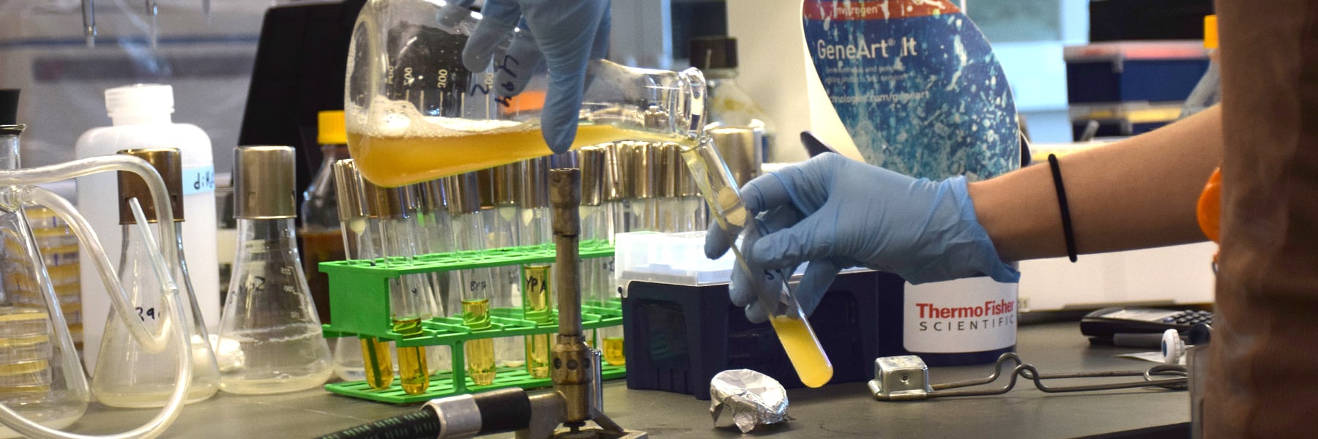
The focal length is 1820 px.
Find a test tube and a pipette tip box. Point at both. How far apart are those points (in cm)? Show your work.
Test tube: pixel (761, 282), depth: about 97.7 cm
Pipette tip box: pixel (721, 332), depth: about 104.7 cm
Gap across the image: about 3.7 cm
Depth gap = 104.7 - 97.7 = 7.0 cm
Total distance = sqrt(gap across the image^2 + depth gap^2) = sqrt(3.7^2 + 7.0^2) = 7.9 cm
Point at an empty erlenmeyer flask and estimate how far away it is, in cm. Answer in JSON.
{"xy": [144, 290], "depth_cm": 105.6}
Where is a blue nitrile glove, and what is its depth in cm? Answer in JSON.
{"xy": [858, 227], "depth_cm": 100.2}
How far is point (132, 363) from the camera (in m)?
1.046
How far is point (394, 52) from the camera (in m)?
0.910
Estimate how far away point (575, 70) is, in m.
0.907
